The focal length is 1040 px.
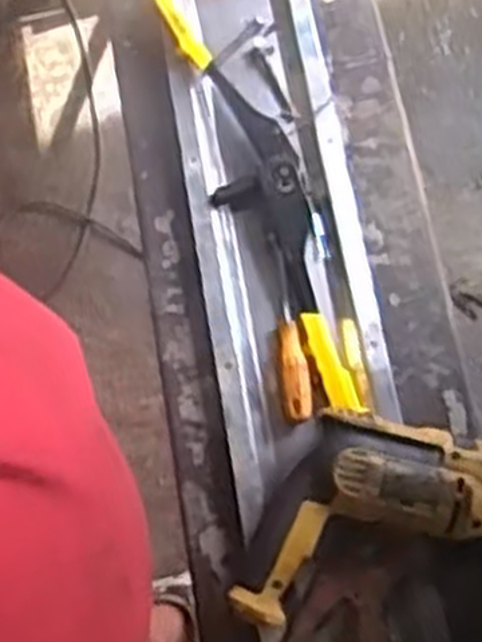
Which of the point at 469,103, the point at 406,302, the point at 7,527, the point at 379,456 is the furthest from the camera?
the point at 469,103

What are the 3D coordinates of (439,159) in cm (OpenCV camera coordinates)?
(28.8, -23.4, 150.6)

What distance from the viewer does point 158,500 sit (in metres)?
1.419

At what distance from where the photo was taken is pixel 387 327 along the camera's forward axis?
0.949 metres

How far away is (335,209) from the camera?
0.976m

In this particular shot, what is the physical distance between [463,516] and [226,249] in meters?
0.307

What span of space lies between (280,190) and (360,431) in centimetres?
23.4

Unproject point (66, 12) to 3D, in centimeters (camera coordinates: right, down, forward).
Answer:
(-27.2, -48.0, 156.8)

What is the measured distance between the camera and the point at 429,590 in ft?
3.053

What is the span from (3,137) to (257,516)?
2.832 ft

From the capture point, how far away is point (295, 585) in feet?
2.899

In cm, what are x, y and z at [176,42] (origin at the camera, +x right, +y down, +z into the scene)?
(-6.3, -27.2, 99.1)

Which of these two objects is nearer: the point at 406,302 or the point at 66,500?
the point at 66,500

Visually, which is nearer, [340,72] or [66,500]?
[66,500]

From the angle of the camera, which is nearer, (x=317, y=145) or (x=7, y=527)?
(x=7, y=527)

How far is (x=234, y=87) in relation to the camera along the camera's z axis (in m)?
1.013

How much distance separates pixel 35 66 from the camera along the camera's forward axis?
1560 mm

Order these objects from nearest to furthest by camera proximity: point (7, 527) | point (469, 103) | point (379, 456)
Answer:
point (7, 527) → point (379, 456) → point (469, 103)

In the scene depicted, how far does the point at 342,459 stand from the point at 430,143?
2.527 ft

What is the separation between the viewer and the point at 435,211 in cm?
148.1

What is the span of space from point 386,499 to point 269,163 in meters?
0.312

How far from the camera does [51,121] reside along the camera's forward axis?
5.083 feet

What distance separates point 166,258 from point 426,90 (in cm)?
71.4
